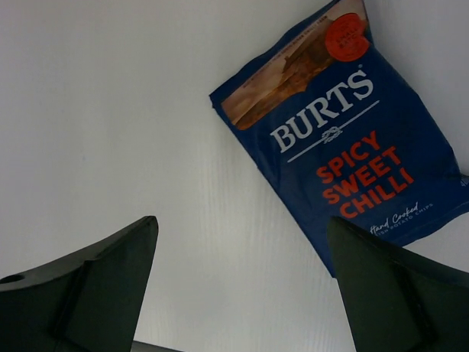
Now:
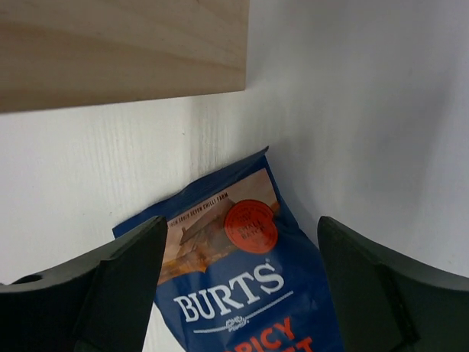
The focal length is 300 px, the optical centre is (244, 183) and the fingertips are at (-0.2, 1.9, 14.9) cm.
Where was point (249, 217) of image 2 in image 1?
[347, 27]
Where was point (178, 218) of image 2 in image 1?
[280, 52]
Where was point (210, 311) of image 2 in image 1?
[307, 129]
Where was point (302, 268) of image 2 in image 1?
[387, 75]
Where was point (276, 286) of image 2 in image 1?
[367, 92]
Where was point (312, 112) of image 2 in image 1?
out of view
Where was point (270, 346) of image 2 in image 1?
[359, 158]
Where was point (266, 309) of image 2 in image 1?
[356, 118]
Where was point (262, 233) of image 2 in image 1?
[357, 39]
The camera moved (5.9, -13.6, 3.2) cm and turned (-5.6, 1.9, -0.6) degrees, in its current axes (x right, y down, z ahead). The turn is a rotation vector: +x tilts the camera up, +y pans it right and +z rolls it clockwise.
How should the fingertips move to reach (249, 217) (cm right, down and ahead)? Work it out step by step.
Same point in image 1: (347, 27)
Lens distortion: small
Without the rotation = (347, 27) rotated by (5.6, -1.9, 0.6) degrees = (343, -9)
Parallax in y = -9 - 217 = -226 px
Pixels from centre = -9 - 183 = -192 px
Depth = (focal length * move down - pixels from centre * move ahead) / parallax = (300 * (-13.6) - (-192) * 3.2) / (-226) = (-4080 - (-614.4)) / (-226) = -3465.6 / (-226) = 15.3 cm
Right of the camera = (x - centre x) * depth / focal length = (249 - 244) * 15.3 / 300 = 0.3 cm
Down from the camera = (y - centre y) * depth / focal length = (217 - 183) * 15.3 / 300 = 1.7 cm
From the fingertips = (right, down, depth) - fingertips = (0.3, 1.7, 15.3) - (-0.2, 1.9, 14.9) = (0.5, -0.2, 0.4) cm
Between the fingers? yes
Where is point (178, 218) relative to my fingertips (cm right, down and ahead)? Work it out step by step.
Same point in image 1: (280, 52)
Lens distortion: small
Without the rotation = (280, 52) rotated by (5.6, -1.9, 0.6) degrees = (273, 16)
Parallax in y = 16 - 218 = -202 px
Pixels from centre = 16 - 183 = -167 px
Depth = (focal length * move down - pixels from centre * move ahead) / parallax = (300 * (-13.6) - (-167) * 3.2) / (-202) = (-4080 - (-534.4)) / (-202) = -3545.6 / (-202) = 17.6 cm
Right of the camera = (x - centre x) * depth / focal length = (178 - 244) * 17.6 / 300 = -3.9 cm
Down from the camera = (y - centre y) * depth / focal length = (218 - 183) * 17.6 / 300 = 2.1 cm
From the fingertips = (right, down, depth) - fingertips = (-3.9, 2.1, 17.6) - (-0.2, 1.9, 14.9) = (-3.7, 0.2, 2.7) cm
Between the fingers? no
